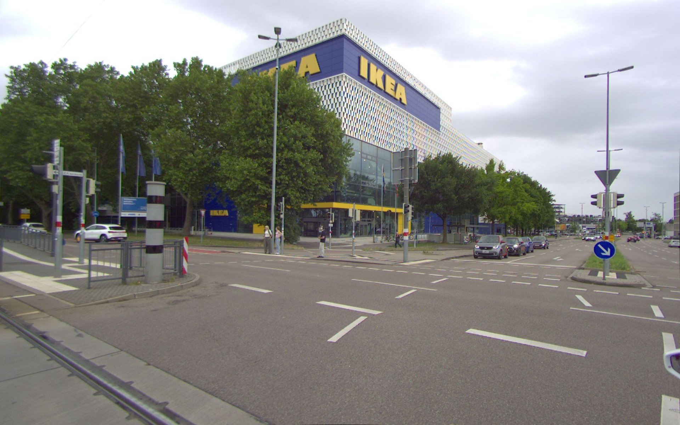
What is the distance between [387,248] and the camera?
3197 cm

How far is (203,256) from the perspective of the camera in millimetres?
17114

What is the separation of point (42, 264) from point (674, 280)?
22.1 metres

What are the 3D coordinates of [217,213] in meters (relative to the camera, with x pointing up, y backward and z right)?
(0.39, -69.82, -25.09)

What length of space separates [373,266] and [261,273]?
5262 millimetres

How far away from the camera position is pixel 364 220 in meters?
60.1

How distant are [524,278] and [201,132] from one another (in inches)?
1446

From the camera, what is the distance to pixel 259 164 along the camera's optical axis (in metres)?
32.2

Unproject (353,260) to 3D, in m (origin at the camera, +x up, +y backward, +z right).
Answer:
(-2.16, -17.39, 0.57)

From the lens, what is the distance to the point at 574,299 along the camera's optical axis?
810 cm

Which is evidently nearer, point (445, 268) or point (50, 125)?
point (445, 268)

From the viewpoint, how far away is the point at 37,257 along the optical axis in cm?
1474

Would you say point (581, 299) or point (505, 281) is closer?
point (581, 299)

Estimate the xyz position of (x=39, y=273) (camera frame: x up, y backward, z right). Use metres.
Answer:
(-1.60, -9.93, -8.62)

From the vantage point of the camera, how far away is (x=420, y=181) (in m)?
42.9

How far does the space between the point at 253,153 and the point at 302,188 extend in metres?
7.74

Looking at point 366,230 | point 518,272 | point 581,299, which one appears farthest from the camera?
point 366,230

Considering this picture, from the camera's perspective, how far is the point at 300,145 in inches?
1191

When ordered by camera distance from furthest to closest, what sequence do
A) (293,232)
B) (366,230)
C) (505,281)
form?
1. (366,230)
2. (293,232)
3. (505,281)

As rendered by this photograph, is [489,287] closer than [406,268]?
Yes

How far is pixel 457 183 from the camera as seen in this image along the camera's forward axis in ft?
128

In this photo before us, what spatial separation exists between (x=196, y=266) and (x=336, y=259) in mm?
6975

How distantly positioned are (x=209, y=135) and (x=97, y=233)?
15.5m
